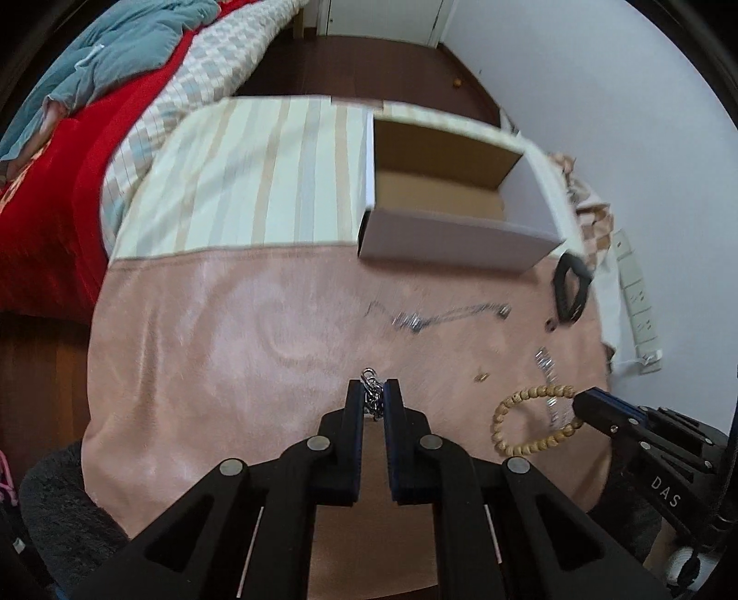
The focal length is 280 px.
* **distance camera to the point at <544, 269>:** 29 centimetres.
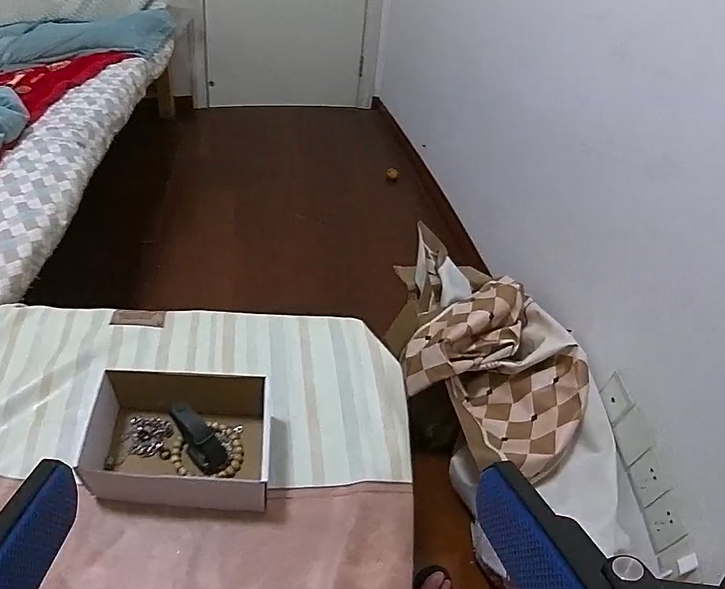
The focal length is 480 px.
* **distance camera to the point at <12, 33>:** 154 centimetres.
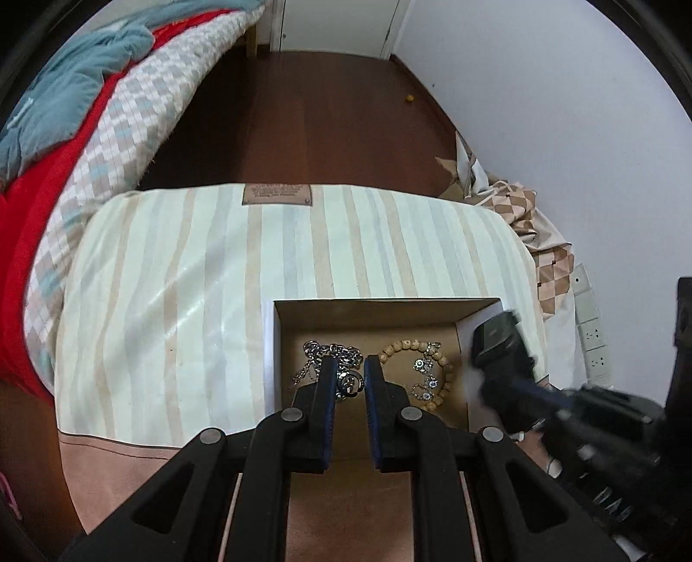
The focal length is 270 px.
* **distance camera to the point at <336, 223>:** 27 centimetres.
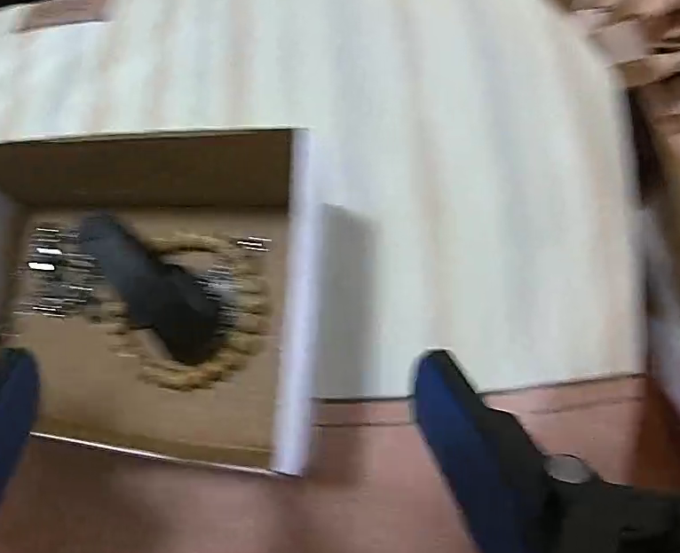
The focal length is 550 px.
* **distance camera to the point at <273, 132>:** 20 centimetres.
